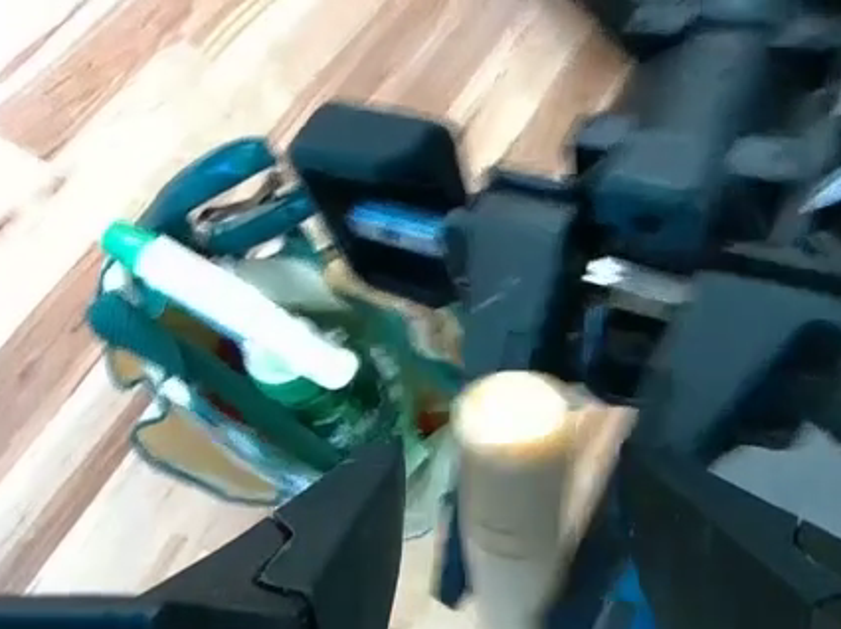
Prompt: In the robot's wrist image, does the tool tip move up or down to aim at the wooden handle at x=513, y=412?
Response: up

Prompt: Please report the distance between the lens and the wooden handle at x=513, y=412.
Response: 8.7 centimetres

